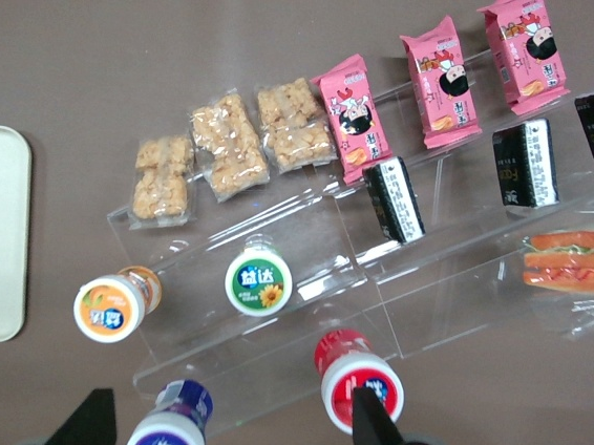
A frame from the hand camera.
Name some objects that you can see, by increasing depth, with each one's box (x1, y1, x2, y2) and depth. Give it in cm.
1. packaged sandwich: [524, 231, 594, 293], 31.3 cm
2. orange gum bottle: [73, 266, 162, 343], 33.5 cm
3. black snack package: [492, 119, 559, 208], 34.6 cm
4. black snack package: [363, 157, 425, 243], 34.9 cm
5. pink snack packet: [479, 0, 569, 115], 40.5 cm
6. pink snack packet: [400, 16, 482, 149], 40.9 cm
7. pink snack packet: [311, 55, 393, 184], 41.9 cm
8. clear plastic display rack: [108, 51, 594, 436], 49.6 cm

